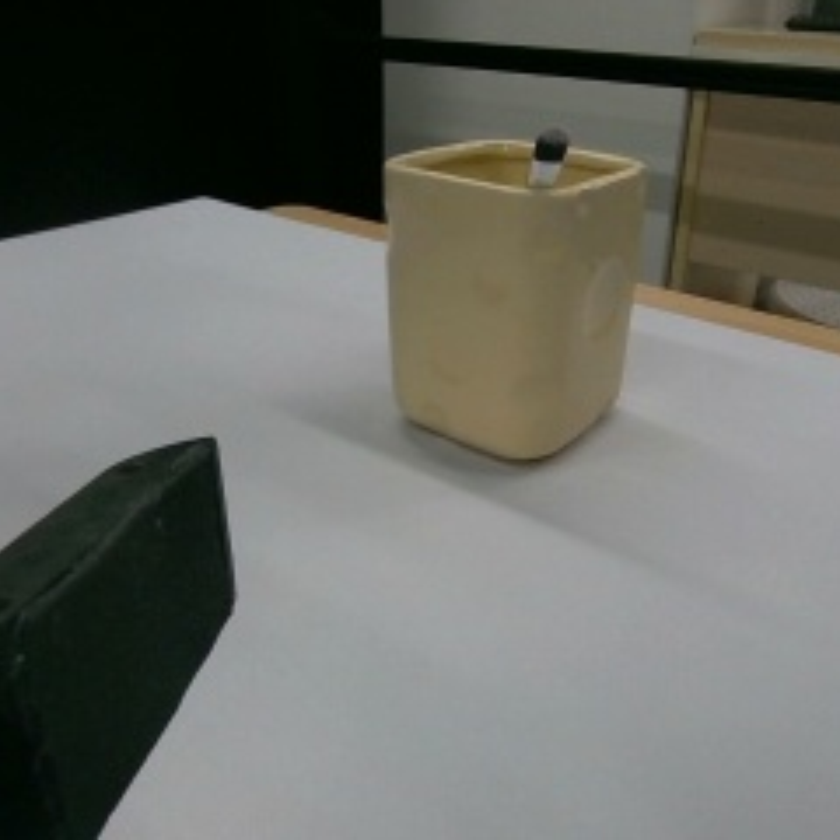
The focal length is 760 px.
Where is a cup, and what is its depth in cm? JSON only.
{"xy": [512, 253], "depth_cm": 25.8}
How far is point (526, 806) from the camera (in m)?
0.176
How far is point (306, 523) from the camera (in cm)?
26.8
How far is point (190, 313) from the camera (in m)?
0.438
